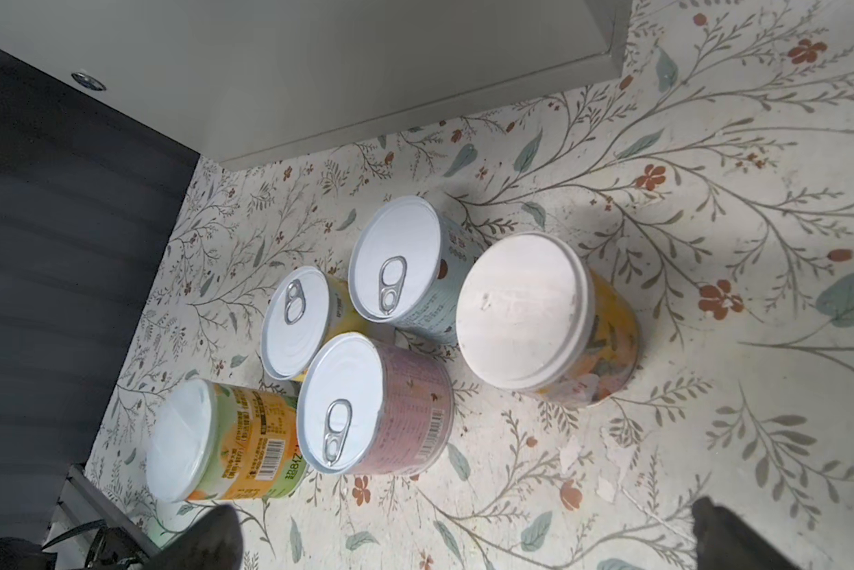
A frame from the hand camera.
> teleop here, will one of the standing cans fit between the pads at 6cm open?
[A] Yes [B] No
[B]
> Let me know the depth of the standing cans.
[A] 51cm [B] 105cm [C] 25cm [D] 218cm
[C]
